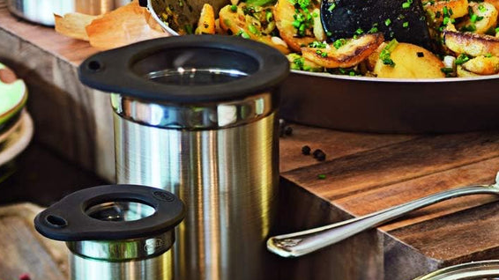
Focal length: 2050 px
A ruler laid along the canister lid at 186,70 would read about 9.7 centimeters.
